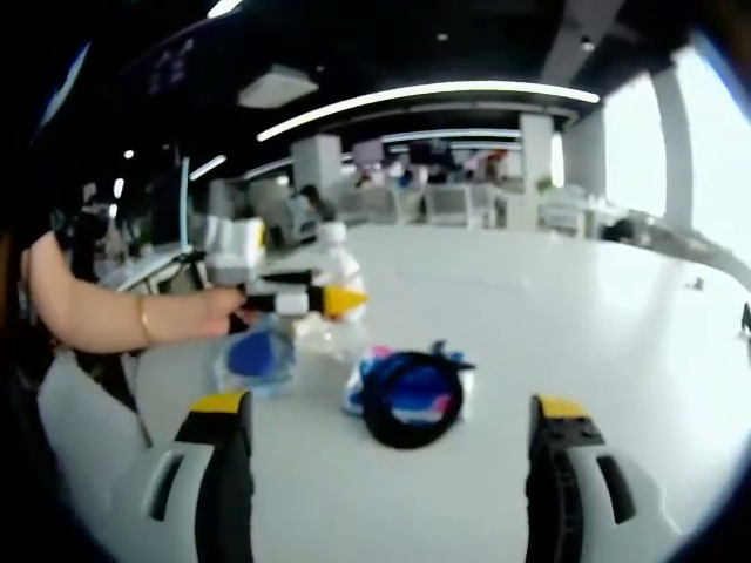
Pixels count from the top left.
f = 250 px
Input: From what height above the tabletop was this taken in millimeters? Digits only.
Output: 222
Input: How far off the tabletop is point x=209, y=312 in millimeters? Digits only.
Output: 118
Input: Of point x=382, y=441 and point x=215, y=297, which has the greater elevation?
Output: point x=215, y=297
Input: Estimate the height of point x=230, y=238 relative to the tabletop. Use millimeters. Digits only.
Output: 188
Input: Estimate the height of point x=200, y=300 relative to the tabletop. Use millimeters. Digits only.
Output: 132
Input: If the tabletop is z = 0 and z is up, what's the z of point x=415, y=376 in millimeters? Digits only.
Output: 24
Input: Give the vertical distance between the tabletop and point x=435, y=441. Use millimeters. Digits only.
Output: 0
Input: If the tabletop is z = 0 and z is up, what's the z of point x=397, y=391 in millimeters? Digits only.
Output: 18
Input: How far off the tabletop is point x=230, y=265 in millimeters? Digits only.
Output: 163
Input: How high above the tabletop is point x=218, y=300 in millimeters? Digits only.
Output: 127
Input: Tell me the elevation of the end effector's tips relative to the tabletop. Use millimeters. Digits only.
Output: 118
